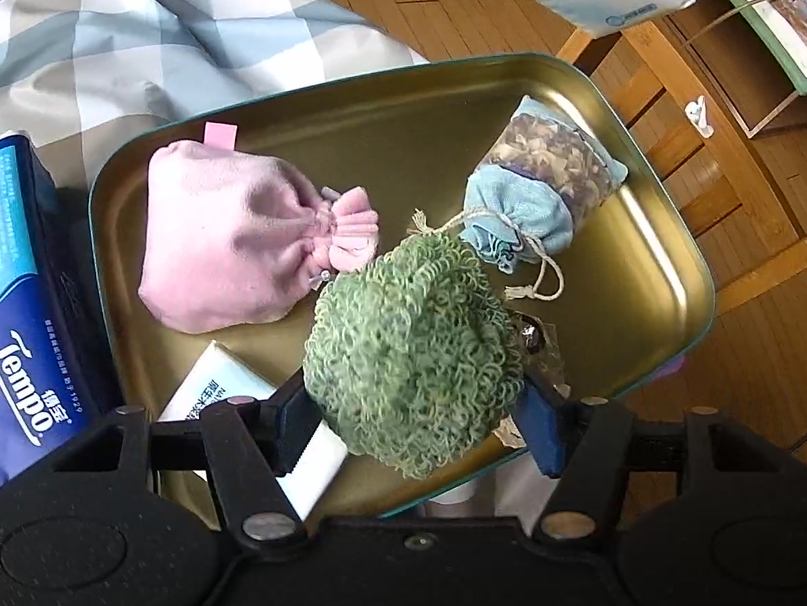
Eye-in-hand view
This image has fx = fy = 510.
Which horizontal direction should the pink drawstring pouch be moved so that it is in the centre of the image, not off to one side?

Right.

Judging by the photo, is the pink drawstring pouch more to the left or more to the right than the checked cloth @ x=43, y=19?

Right.

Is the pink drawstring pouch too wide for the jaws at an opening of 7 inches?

No.

